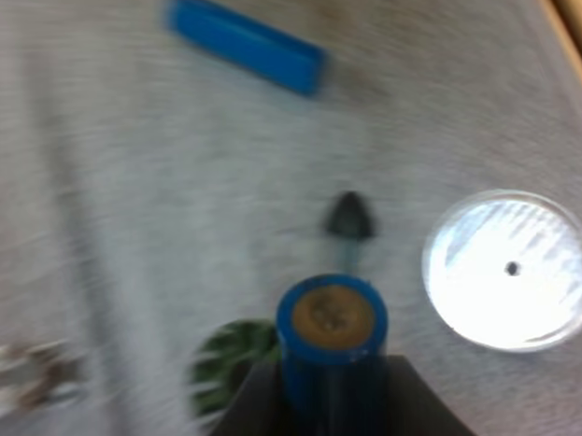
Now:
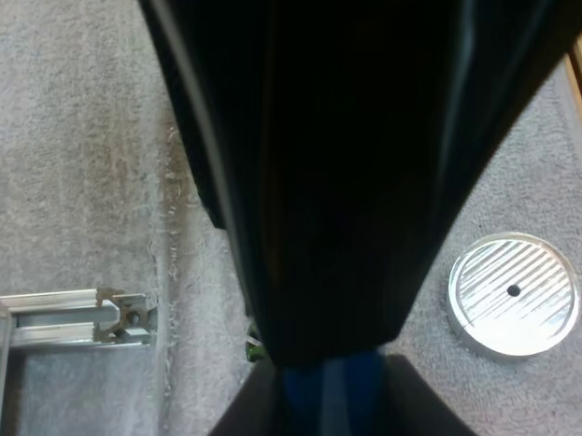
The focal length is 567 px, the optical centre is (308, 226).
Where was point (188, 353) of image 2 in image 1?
[130, 406]
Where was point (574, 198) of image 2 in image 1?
[570, 132]
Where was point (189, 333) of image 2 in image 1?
[127, 381]
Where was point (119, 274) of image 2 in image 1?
[33, 322]
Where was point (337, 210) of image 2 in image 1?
moved
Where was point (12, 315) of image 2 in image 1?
out of view
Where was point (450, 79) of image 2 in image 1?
moved
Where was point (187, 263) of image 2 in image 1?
[112, 294]
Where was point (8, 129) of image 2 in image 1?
out of view
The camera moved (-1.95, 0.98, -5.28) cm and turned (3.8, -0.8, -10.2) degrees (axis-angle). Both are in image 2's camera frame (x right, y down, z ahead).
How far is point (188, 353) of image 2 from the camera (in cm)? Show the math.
Same point in image 1: (130, 406)
Lens distortion: small
With the camera's turn undone = (130, 406) rotated by (-3.8, 0.8, 10.2) degrees = (102, 413)
Parallax in x = 102 - 188 = -86 px
Pixels from centre = 102 - 308 = -206 px
Depth = (focal length * move right - pixels from centre * move ahead) / parallax = (567 * (-1.95) - (-206) * (-5.28)) / (-86) = (-1105.65 - 1087.68) / (-86) = -2193.33 / (-86) = 25.5 cm
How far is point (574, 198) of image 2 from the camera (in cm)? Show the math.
Same point in image 1: (570, 132)
Lens distortion: small
With the camera's turn undone = (570, 132) rotated by (-3.8, 0.8, 10.2) degrees = (587, 218)
Parallax in y = 218 - 198 = 20 px
Pixels from centre = 218 - 226 = -8 px
Depth = (focal length * move down - pixels from centre * move ahead) / parallax = (567 * 0.98 - (-8) * (-5.28)) / 20 = (555.66 - 42.24) / 20 = 513.42 / 20 = 25.7 cm
